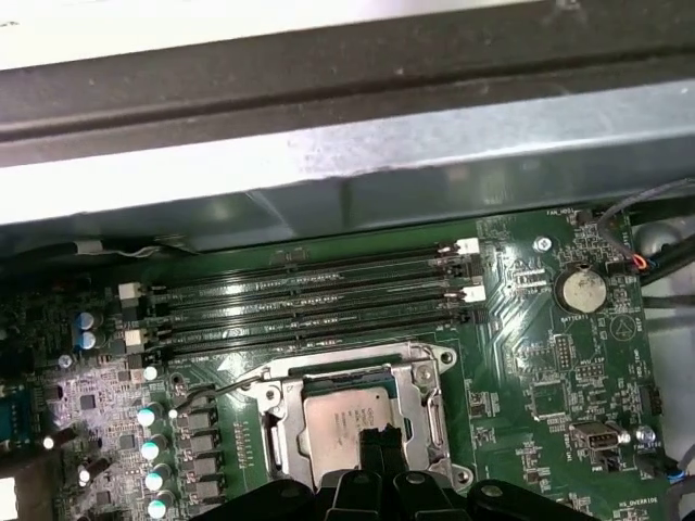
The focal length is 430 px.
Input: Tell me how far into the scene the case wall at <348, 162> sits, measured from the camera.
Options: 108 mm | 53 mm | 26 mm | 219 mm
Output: 53 mm
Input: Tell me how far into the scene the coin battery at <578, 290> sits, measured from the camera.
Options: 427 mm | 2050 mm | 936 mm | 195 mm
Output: 195 mm
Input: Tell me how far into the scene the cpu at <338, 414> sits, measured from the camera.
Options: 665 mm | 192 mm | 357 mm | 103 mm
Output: 192 mm
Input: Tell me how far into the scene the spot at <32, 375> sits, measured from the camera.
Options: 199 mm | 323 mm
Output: 199 mm
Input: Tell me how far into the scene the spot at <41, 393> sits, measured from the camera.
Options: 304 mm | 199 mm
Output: 199 mm
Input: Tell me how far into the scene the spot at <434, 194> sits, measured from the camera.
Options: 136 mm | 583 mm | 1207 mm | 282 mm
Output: 136 mm
